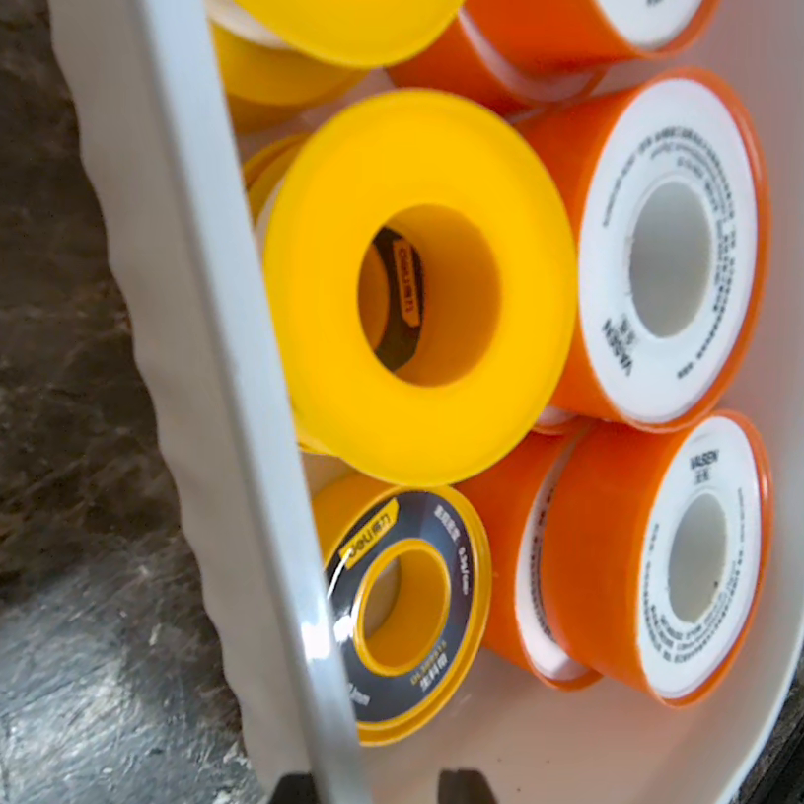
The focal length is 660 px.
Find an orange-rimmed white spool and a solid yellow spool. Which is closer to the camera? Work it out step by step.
Orange-rimmed white spool: at (653, 154), depth ≈ 13.5 cm
Solid yellow spool: at (416, 163), depth ≈ 10.3 cm
Compare the depths: 10.3 < 13.5
Answer: solid yellow spool
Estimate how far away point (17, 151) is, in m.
0.110
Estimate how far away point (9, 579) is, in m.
0.117
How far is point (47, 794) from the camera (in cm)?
12.5
